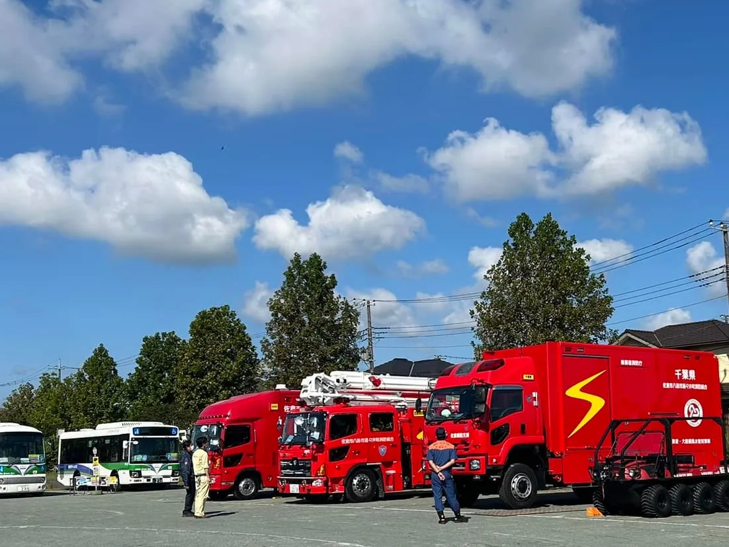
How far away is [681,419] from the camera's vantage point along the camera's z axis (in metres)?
22.0

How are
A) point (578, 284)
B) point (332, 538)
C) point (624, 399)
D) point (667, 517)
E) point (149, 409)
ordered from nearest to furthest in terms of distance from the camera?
point (332, 538) < point (667, 517) < point (624, 399) < point (578, 284) < point (149, 409)

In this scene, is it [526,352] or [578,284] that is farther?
[578,284]

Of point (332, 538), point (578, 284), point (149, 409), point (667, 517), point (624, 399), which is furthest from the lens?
point (149, 409)

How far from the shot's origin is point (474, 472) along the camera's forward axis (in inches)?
902

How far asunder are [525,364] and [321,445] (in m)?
6.70

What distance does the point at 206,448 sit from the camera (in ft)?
109

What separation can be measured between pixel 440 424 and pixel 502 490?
2058 mm

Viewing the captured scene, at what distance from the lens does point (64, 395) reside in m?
72.1

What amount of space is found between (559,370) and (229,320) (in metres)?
33.8

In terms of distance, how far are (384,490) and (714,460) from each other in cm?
937

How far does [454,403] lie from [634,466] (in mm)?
4874

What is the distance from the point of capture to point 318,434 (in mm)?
27706

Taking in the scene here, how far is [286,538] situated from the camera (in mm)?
17279

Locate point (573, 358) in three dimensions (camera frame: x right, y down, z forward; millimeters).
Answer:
(4909, 1993, 23567)

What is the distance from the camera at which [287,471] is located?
28.6 m

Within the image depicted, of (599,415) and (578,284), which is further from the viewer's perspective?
(578,284)

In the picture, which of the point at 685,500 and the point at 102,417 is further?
the point at 102,417

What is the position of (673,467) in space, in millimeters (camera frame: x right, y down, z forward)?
(6523, 4105, 20975)

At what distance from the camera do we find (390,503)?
26.6 metres

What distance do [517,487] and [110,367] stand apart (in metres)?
49.1

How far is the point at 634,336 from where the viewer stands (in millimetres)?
62621

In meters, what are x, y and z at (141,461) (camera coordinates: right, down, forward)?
(-9.44, 8.03, 43.95)
